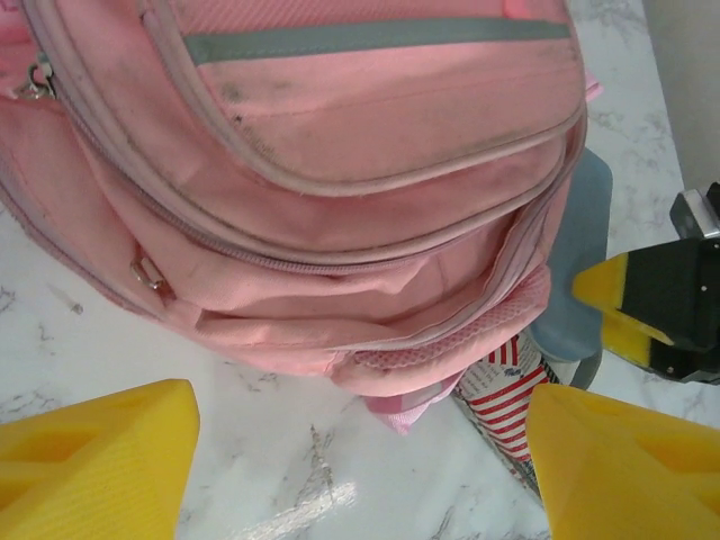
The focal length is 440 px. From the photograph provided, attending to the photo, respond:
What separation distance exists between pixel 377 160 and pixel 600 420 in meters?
0.115

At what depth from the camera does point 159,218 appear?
0.138m

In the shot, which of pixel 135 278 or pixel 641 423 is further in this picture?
pixel 135 278

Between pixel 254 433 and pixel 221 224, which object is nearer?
pixel 221 224

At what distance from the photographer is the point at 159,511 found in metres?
0.079

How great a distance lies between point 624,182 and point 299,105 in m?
0.415

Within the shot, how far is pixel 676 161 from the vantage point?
51.4 cm

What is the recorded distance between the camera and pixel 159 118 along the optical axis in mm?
131

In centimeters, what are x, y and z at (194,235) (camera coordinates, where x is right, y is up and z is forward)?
(-5.2, 1.0, 14.0)

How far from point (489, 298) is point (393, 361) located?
54 millimetres

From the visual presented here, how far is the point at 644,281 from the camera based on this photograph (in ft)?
0.828

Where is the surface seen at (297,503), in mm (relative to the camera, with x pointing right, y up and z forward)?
(-31, -121, 225)

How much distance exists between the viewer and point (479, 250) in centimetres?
22.3

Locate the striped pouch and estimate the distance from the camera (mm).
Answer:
(513,387), 272 mm

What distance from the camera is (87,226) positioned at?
142 millimetres

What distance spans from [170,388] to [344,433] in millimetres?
176

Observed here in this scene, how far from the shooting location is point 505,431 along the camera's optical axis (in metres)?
0.274

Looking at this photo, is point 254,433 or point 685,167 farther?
point 685,167

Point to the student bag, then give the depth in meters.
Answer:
[338, 169], 0.154 meters
